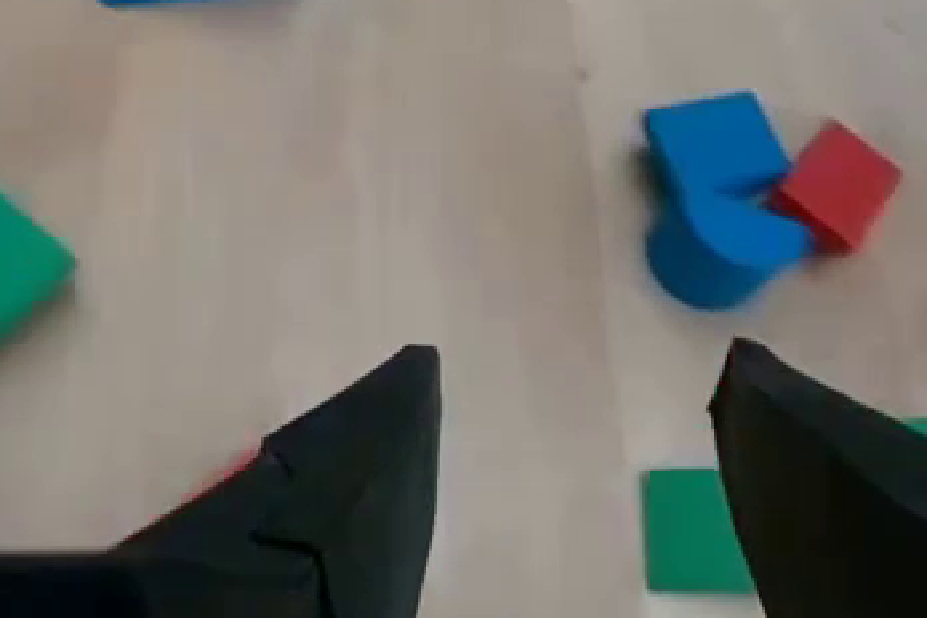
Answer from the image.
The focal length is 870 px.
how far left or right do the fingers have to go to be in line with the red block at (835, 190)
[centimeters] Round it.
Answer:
right: 9
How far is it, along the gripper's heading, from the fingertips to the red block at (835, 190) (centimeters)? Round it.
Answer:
16
